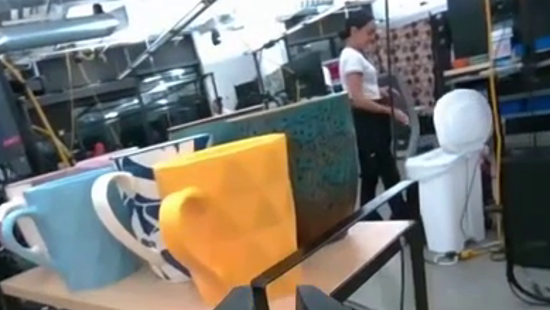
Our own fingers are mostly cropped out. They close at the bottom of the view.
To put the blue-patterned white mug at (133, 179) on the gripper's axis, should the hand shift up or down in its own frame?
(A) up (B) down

(B) down

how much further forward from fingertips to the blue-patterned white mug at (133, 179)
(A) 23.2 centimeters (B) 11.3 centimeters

(A) 23.2 centimeters

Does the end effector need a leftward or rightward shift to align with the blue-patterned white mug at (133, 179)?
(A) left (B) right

(A) left

